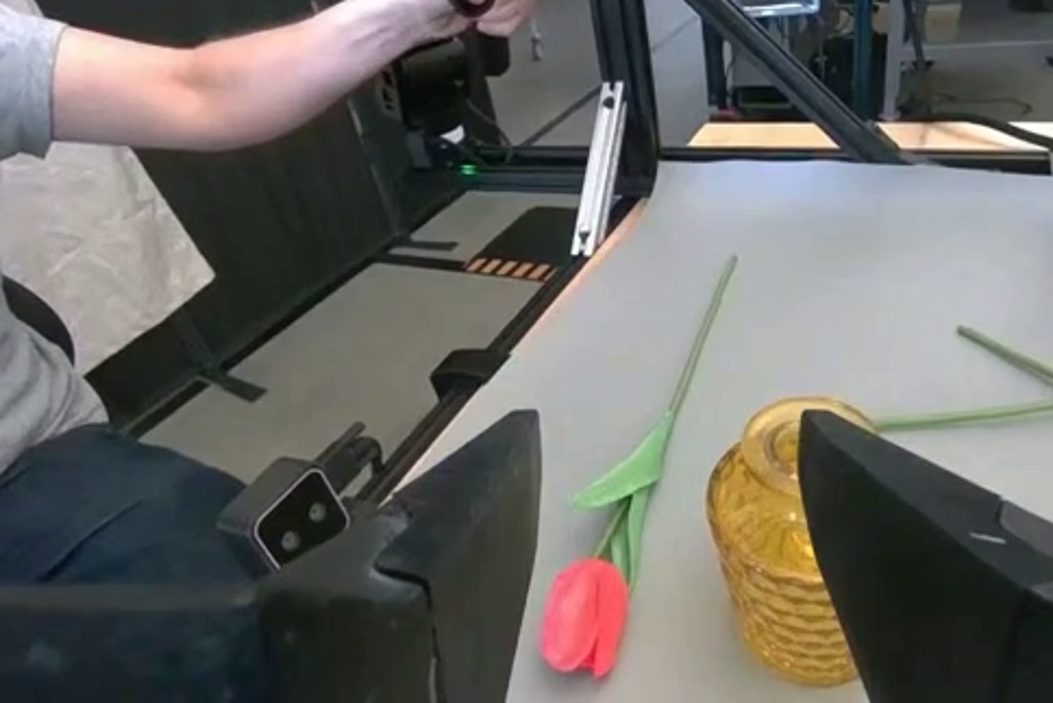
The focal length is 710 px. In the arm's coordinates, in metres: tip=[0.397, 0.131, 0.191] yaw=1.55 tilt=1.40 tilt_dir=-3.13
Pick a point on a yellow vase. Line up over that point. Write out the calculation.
Yellow vase: at (786, 614)
Where the gripper would land: below the image
Offset right in the image ≈ 0.023 m
Offset up in the image ≈ 0.065 m
Image right, in the arm's axes = (cos(yaw), sin(yaw)) = (cos(1.55), sin(1.55)) = (0.021, 1.000)
Image up, in the arm's axes = (-sin(yaw), cos(yaw)) = (-1.000, 0.021)
Move = offset right × image right + offset up × image up = 0.023 × (0.021, 1.000) + 0.065 × (-1.000, 0.021) = (-0.065, 0.024) m
Target = tip + move = (0.397, 0.131) + (-0.065, 0.024) = (0.332, 0.155) m
Distance to move = √((-0.065)² + 0.024²) = 0.069 m
Already lined up (within 0.02 m)? 0.069 ≥ 0.02, so no
